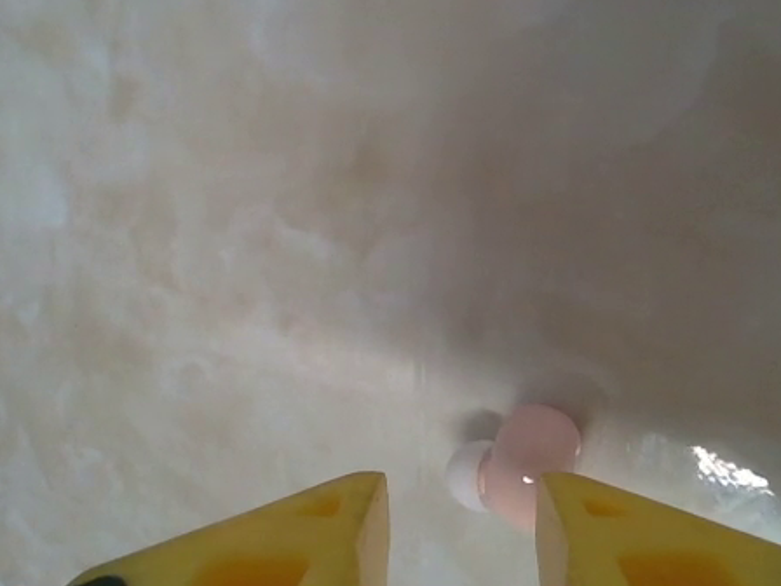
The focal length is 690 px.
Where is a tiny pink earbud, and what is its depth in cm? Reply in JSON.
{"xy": [488, 475], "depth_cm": 11.8}
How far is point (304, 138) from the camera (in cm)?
13.9
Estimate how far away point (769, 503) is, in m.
0.107
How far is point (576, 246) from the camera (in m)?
0.115
